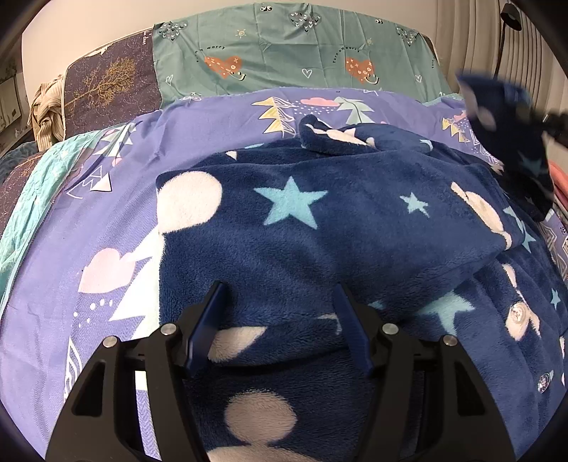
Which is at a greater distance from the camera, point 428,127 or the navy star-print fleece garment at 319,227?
Point 428,127
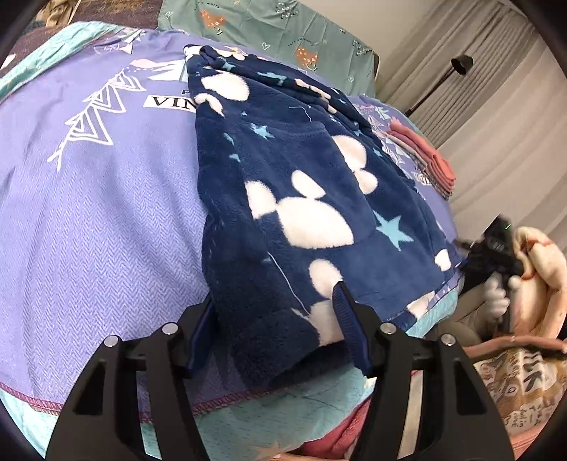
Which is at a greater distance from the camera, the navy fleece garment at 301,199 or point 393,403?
The navy fleece garment at 301,199
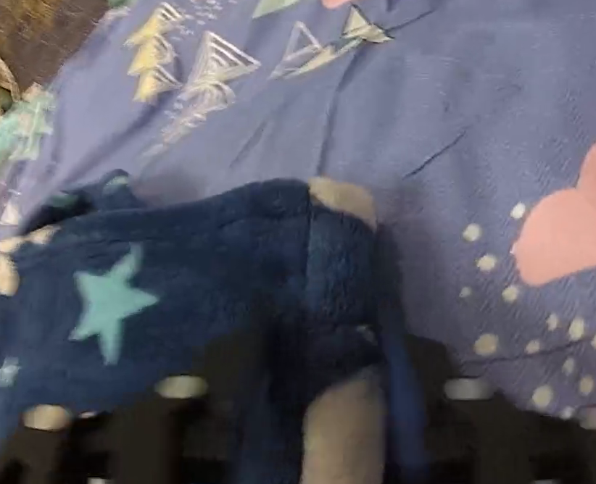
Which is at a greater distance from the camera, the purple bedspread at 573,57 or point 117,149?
Point 117,149
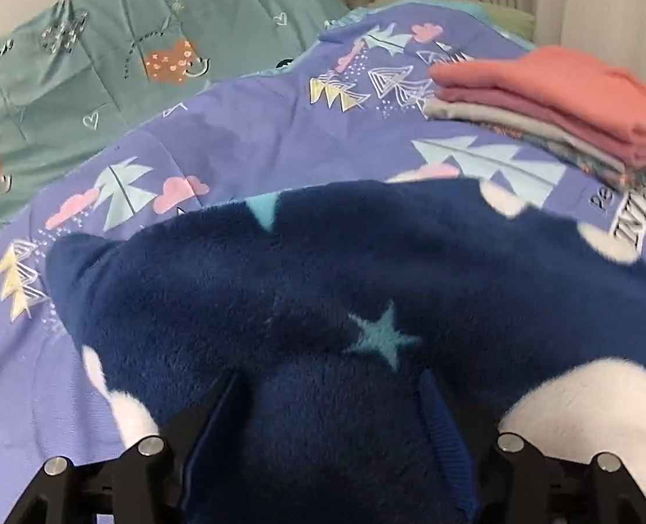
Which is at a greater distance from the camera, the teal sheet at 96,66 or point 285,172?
The teal sheet at 96,66
